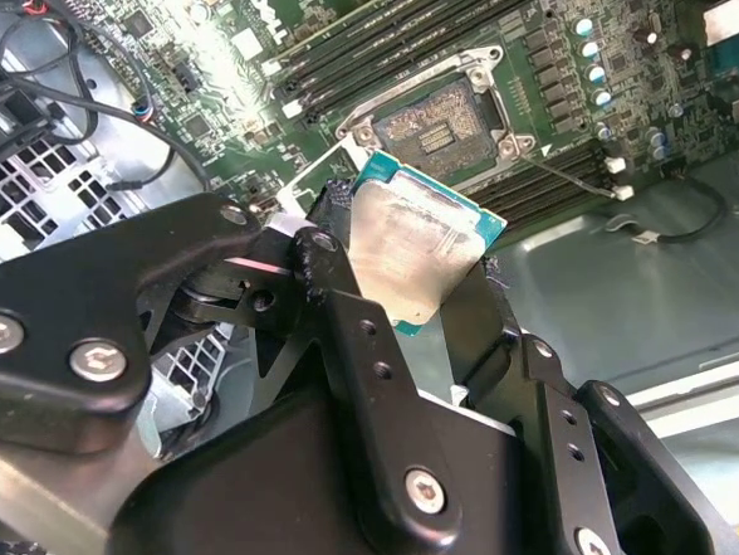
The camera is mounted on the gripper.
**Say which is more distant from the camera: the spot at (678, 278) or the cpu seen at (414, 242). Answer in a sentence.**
Of the spot at (678, 278) and the cpu seen at (414, 242), the more remote from the camera is the spot at (678, 278).

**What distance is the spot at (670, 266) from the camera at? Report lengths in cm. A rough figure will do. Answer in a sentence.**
Relative to the camera, the spot at (670, 266) sits at a depth of 26 cm.

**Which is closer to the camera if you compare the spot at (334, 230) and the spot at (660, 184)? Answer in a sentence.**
Of the spot at (334, 230) and the spot at (660, 184), the shallower in depth is the spot at (334, 230).

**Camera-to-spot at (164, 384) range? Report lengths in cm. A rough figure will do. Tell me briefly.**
The spot at (164, 384) is at a depth of 31 cm.

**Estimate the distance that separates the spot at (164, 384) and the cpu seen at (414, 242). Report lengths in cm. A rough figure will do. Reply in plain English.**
Straight-line distance, the spot at (164, 384) to the cpu seen at (414, 242): 23 cm.

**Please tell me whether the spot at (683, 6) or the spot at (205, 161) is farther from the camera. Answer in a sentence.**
Of the spot at (683, 6) and the spot at (205, 161), the one with the larger depth is the spot at (205, 161).

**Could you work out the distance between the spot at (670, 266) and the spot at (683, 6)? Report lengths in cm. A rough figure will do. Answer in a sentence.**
The distance separating the spot at (670, 266) and the spot at (683, 6) is roughly 13 cm.

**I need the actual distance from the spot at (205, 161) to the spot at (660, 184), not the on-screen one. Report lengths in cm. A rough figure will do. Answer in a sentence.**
The Euclidean distance from the spot at (205, 161) to the spot at (660, 184) measures 28 cm.

